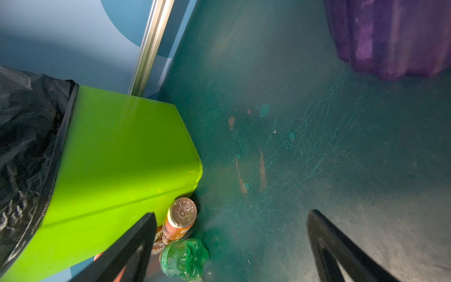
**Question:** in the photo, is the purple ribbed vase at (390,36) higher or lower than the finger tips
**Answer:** higher

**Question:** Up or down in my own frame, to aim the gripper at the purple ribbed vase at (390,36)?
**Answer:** up

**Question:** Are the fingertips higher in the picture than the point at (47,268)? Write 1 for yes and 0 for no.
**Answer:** 1

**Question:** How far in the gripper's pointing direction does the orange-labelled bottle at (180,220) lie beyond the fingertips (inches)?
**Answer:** 5.5

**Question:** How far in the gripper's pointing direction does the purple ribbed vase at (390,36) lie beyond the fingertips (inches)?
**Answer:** 1.6

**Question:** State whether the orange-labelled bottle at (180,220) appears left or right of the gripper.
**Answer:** left

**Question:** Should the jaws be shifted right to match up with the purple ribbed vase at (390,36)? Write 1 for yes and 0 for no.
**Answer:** 1

